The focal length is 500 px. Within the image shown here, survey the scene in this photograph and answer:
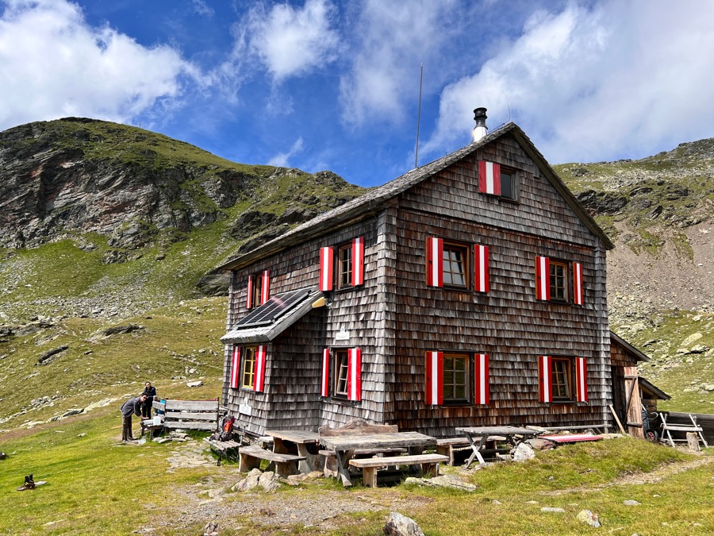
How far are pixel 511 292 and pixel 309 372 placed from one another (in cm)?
688

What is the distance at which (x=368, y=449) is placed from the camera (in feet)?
33.8

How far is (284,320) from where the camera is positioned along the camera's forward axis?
48.4 ft

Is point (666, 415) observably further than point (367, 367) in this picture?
Yes

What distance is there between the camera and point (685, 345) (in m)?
36.8

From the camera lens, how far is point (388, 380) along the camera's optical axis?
43.1ft

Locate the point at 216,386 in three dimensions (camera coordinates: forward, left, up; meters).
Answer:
(29.16, 8.11, -6.85)

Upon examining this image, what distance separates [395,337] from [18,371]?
35.3 metres

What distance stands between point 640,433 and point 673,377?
16806 millimetres

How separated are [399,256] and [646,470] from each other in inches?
314

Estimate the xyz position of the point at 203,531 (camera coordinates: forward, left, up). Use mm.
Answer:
(7266, 2217, -3804)

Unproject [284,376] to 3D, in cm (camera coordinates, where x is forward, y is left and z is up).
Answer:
(1502, 217, -324)

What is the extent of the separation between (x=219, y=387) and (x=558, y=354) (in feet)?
63.3

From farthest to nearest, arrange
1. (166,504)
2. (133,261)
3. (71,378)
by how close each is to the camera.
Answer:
(133,261), (71,378), (166,504)

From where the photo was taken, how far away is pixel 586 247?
18469 mm

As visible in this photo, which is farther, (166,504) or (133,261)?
(133,261)

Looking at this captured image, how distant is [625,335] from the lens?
43000 millimetres

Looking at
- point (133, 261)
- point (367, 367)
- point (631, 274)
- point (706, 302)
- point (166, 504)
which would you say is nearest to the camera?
point (166, 504)

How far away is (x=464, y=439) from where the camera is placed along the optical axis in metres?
13.6

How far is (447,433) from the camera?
1400 cm

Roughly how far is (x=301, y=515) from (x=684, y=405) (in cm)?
2413

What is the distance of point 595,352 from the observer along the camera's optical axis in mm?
17812
